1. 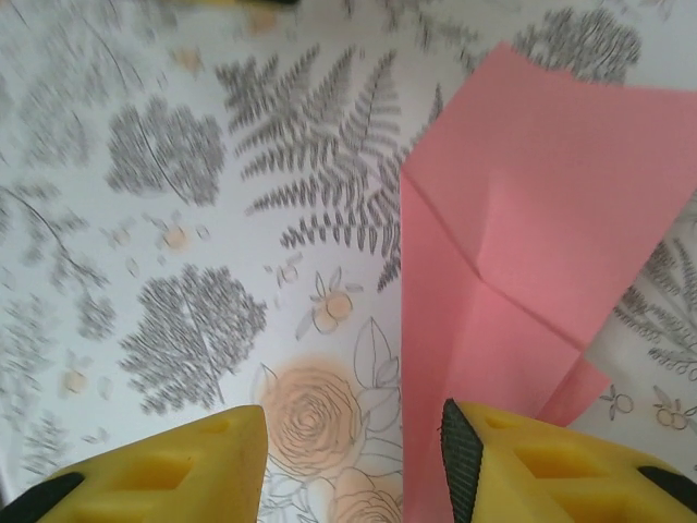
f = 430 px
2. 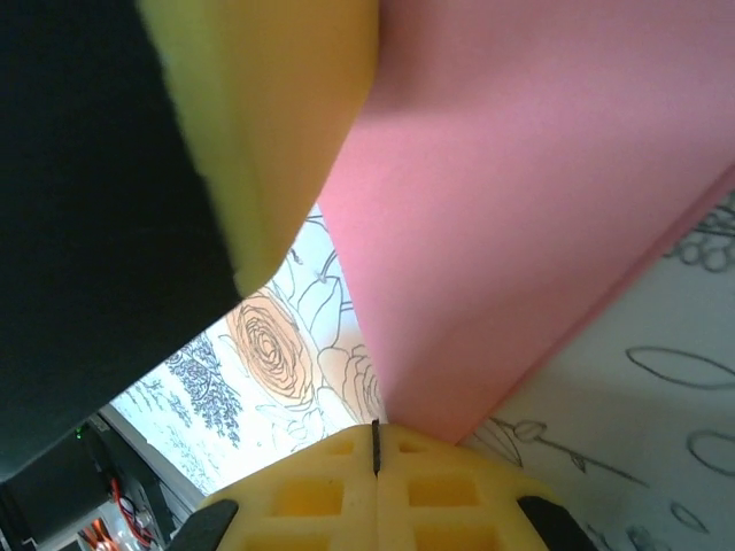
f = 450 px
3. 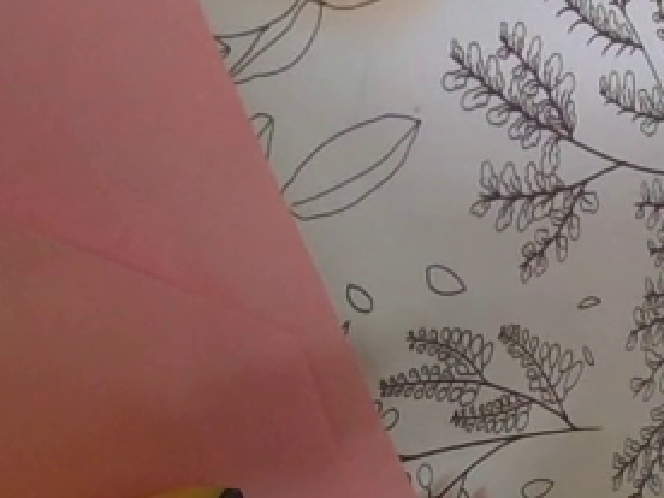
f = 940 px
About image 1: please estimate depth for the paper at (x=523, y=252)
Somewhere near 15.6 centimetres.
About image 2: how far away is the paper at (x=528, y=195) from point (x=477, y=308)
About 1.9 centimetres, straight-line.
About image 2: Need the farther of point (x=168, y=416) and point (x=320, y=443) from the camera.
My answer is point (x=168, y=416).
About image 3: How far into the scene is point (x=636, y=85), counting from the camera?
Estimated at 13.5 centimetres.
